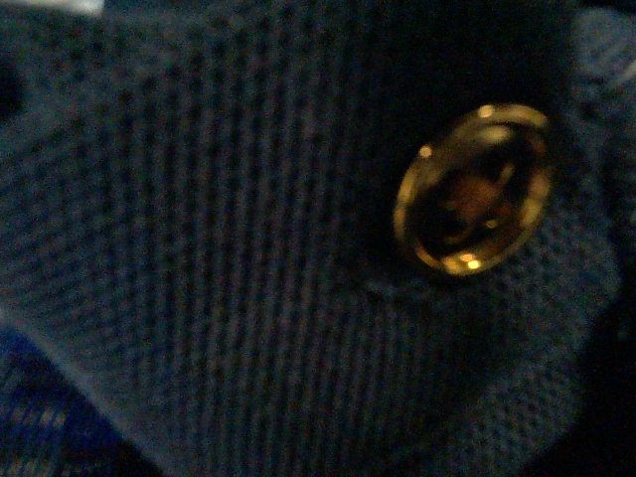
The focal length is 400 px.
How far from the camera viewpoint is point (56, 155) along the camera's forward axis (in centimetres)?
5.0

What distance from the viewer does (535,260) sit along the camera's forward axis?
0.202 feet

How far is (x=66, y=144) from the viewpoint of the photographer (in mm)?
49

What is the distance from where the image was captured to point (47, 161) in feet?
0.16
